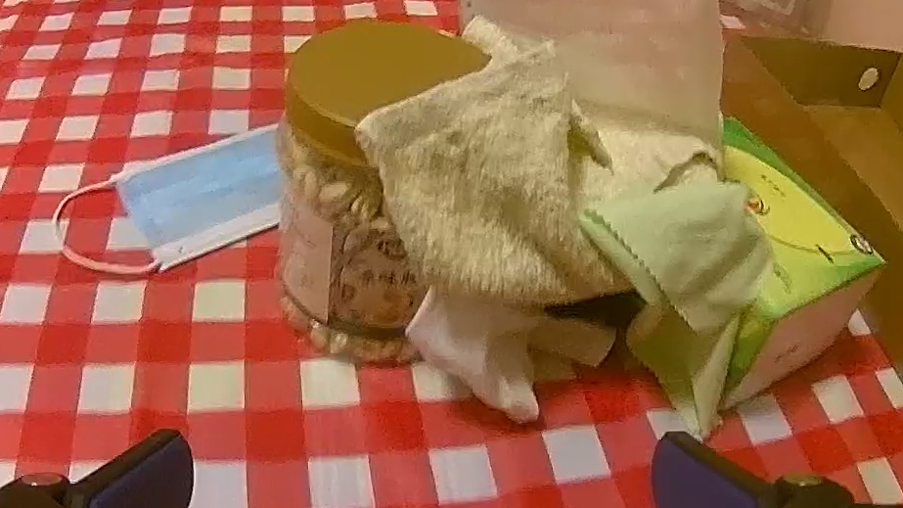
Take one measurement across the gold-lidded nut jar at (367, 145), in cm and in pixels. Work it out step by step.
Real size ≈ 15.8 cm
Endpoints: (318, 348), (397, 23)
Size in the image = sqrt((397 - 318)^2 + (348 - 23)^2) = 334 px
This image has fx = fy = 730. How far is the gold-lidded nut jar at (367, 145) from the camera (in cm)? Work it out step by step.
Depth = focal length * real size / size in the image = 730 * 15.8 / 334 = 34.5 cm
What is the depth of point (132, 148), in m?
0.45
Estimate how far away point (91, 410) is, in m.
0.31
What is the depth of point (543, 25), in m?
0.33
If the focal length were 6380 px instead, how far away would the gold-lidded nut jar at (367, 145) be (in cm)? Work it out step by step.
Depth = focal length * real size / size in the image = 6380 * 15.8 / 334 = 301.8 cm
